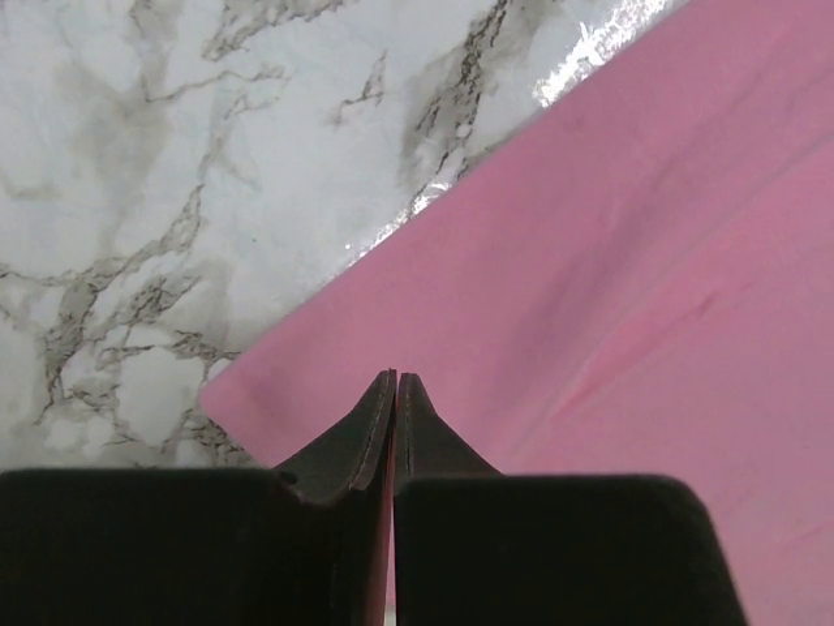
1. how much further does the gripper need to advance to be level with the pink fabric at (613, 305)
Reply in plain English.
The along-axis distance from the fingertips to the pink fabric at (613, 305) works out to 6.3 centimeters.
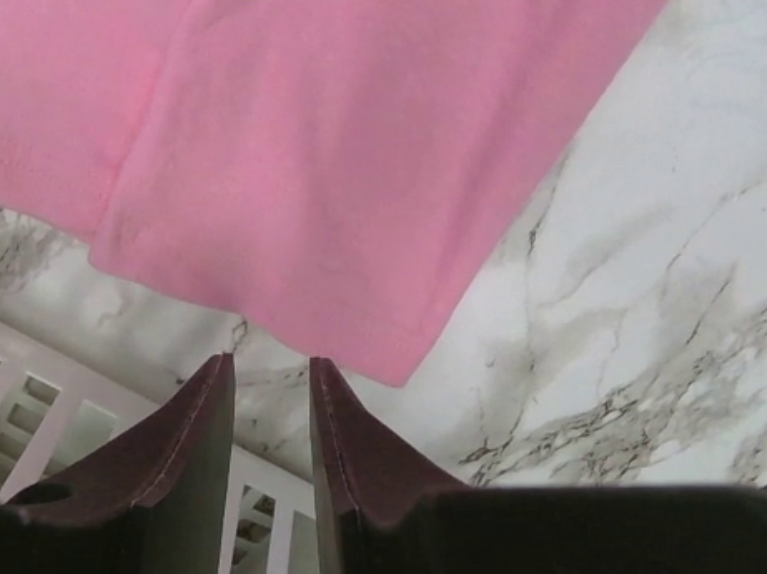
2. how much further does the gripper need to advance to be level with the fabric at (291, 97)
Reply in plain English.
The along-axis distance from the fingertips to the fabric at (291, 97) works out to 8.8 centimeters.
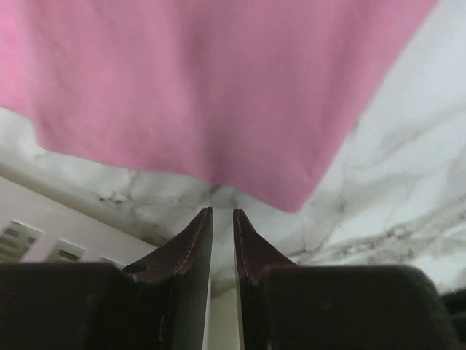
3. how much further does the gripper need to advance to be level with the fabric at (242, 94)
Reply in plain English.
The along-axis distance from the fingertips to the fabric at (242, 94) works out to 1.3 centimeters.
